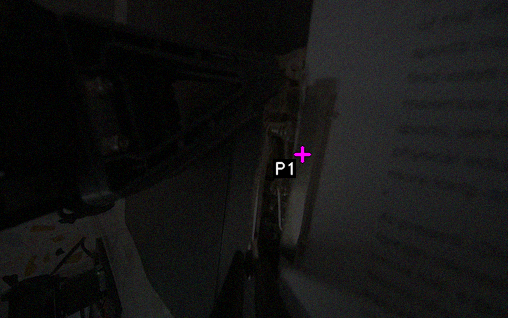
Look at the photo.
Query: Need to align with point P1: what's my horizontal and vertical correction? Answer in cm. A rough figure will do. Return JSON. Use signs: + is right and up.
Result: {"right_cm": 2, "up_cm": 6}
